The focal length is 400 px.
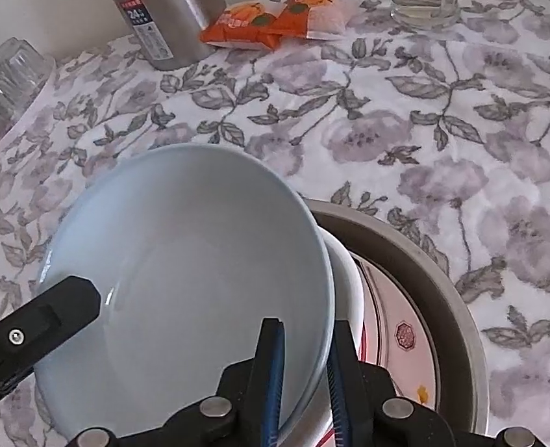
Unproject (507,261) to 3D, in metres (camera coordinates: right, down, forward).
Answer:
(0.159, 0.026, 0.240)

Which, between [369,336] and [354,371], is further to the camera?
[369,336]

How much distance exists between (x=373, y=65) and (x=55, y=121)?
45.4cm

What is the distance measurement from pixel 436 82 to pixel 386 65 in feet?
0.192

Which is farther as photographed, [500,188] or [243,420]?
[500,188]

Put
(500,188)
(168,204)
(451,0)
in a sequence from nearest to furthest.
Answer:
(168,204), (500,188), (451,0)

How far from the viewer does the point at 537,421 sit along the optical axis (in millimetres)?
183

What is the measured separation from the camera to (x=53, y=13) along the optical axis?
1.878 feet

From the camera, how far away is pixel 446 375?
0.171 meters

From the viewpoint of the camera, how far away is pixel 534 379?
0.647ft

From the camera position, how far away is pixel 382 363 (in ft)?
0.662

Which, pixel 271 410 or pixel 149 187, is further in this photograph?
pixel 149 187

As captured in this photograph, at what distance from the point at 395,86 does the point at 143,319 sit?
30.4cm

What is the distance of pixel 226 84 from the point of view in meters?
0.413

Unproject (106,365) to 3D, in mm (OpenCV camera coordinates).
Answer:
(-70, 58, 148)

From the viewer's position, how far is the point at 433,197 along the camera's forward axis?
28.3 cm

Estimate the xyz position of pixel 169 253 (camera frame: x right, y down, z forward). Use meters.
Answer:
(-0.044, 0.012, 0.164)

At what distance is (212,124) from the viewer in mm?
395

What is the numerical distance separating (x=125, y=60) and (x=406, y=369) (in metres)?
0.562

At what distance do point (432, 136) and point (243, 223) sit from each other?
22.9 cm

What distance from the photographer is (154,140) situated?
414mm

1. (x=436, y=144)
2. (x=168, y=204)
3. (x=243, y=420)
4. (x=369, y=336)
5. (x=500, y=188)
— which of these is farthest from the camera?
(x=436, y=144)

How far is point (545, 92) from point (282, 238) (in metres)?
0.325
